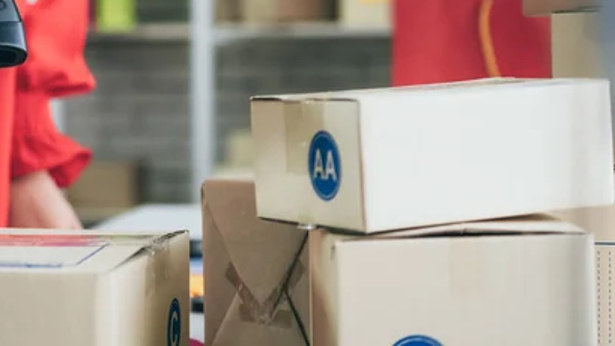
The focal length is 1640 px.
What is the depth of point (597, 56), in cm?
156.0
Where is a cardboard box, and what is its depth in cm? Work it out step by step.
Pixel: (432, 154)
Edges: (257, 163), (609, 142)
Size in the image = √((609 - 257)² + (163 - 142)²) = 353 px
True size ≈ 29.3 cm
Depth = focal length · true size / size in the image = 1640 · 29.3 / 353 = 136.1 cm
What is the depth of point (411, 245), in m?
1.313
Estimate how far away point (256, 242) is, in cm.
153.9
